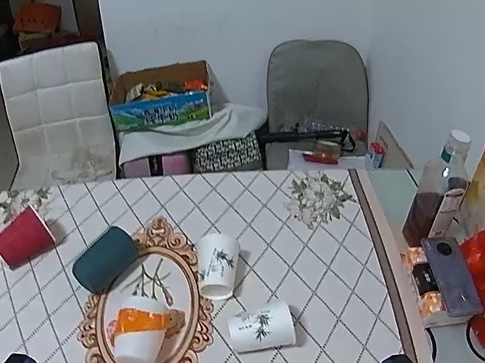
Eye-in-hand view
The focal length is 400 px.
If you cut the photo in half but wanted to keep the dark teal cup seen at (x=104, y=259), which half would you throw away, left or right?
Answer:
right
Suppose the robot is aiming for the red cup seen at (x=23, y=238) but is positioned above the dark teal cup seen at (x=104, y=259) by mistake. To fix this, should it move left or right?
Answer:
left
